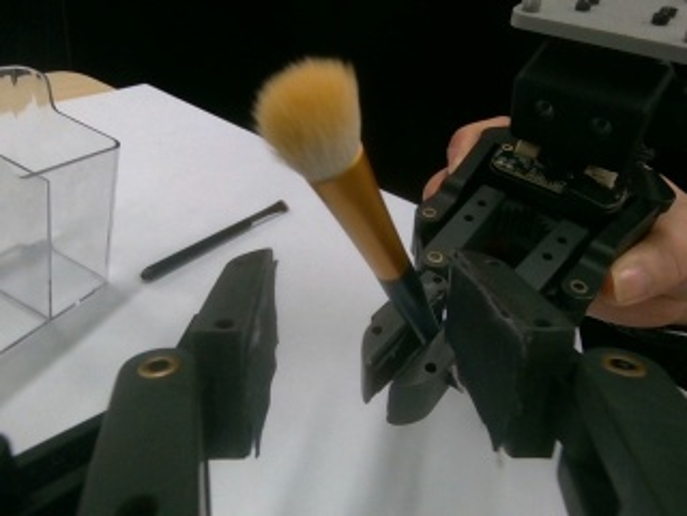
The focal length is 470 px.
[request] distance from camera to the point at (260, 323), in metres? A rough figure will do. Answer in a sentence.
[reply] The distance from the camera to the point at (260, 323) is 0.08 metres.
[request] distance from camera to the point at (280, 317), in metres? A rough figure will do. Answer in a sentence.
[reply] The distance from the camera to the point at (280, 317) is 0.28 metres.
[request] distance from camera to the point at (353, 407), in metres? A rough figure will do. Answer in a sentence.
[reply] The distance from the camera to the point at (353, 407) is 0.25 metres.
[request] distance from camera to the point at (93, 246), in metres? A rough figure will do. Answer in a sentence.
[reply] The distance from the camera to the point at (93, 246) is 0.22 metres.
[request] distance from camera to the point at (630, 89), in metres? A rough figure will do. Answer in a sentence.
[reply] The distance from the camera to the point at (630, 89) is 0.14 metres.
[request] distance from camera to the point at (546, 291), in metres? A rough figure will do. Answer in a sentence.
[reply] The distance from the camera to the point at (546, 291) is 0.15 metres.
